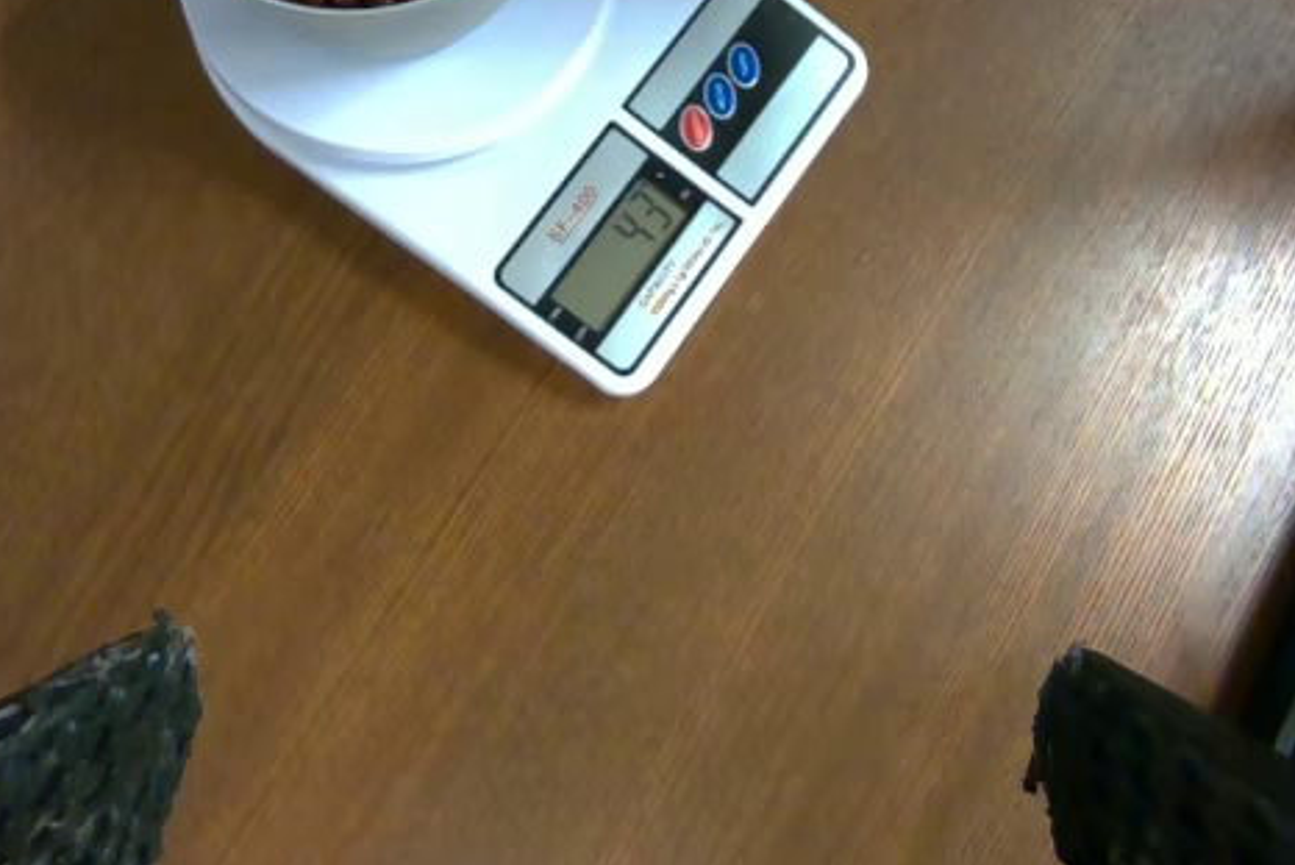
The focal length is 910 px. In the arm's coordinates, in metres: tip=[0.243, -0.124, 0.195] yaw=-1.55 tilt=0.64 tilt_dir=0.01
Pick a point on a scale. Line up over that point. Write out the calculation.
Scale: pixel (579, 151)
Spot straight below the gripper: (620, 592)
Offset right in the picture ~ -0.015 m
Offset up in the picture ~ 0.142 m
Picture right, in the arm's axes = (cos(yaw), sin(yaw)) = (cos(-1.55), sin(-1.55)) = (0.021, -1.000)
Picture up, in the arm's axes = (-sin(yaw), cos(yaw)) = (1.000, 0.021)
Move = offset right * picture right + offset up * picture up = -0.015 * (0.021, -1.000) + 0.142 * (1.000, 0.021) = (0.142, 0.018) m
Target = tip + move = (0.243, -0.124) + (0.142, 0.018) = (0.385, -0.106) m
Distance to move = sqrt(0.142**2 + 0.018**2) = 0.143 m
Lined up to begin with (within 0.02 m)? 0.143 >= 0.02, so no
